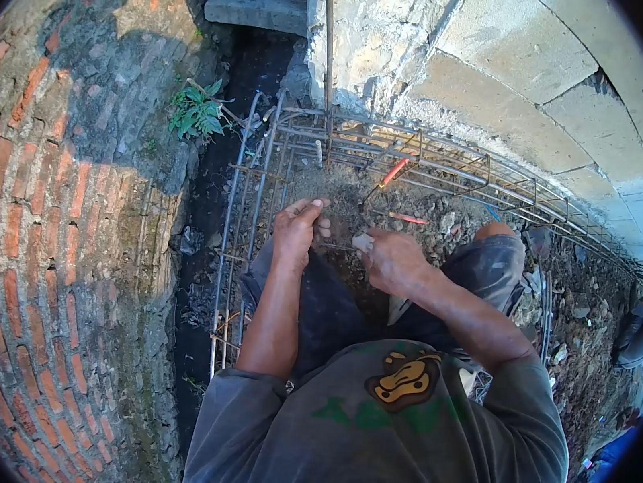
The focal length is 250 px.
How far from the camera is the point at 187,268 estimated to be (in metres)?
0.949

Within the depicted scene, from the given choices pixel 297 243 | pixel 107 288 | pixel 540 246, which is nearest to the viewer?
pixel 297 243

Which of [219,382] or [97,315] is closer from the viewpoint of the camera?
[219,382]

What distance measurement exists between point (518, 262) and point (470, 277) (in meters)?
0.102

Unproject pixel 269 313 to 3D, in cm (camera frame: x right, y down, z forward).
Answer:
(-7.5, 10.4, 34.4)

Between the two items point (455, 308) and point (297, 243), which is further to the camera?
point (297, 243)

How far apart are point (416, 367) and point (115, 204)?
2.816 feet

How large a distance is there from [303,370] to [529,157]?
0.780 meters

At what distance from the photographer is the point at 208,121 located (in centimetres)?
71.2

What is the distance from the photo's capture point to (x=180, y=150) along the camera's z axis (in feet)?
2.459

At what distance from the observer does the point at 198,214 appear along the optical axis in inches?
37.69

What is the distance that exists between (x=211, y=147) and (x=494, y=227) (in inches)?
43.20

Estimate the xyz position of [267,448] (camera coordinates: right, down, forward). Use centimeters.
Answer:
(-4.7, 19.8, 17.0)

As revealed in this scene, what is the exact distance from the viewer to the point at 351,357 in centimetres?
35.0

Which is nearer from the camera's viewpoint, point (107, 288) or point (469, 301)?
point (469, 301)

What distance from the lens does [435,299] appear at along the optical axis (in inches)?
11.22

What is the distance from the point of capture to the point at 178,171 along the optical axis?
0.774 metres

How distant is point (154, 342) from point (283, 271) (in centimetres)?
79.9

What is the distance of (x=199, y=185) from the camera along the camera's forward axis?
0.955 m

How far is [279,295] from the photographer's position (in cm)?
34.4

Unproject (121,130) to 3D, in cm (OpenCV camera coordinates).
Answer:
(-58.7, -32.5, 49.8)

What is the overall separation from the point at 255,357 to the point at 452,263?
0.376 metres

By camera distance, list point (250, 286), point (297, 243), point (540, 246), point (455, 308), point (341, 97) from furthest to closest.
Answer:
point (540, 246) → point (341, 97) → point (250, 286) → point (297, 243) → point (455, 308)
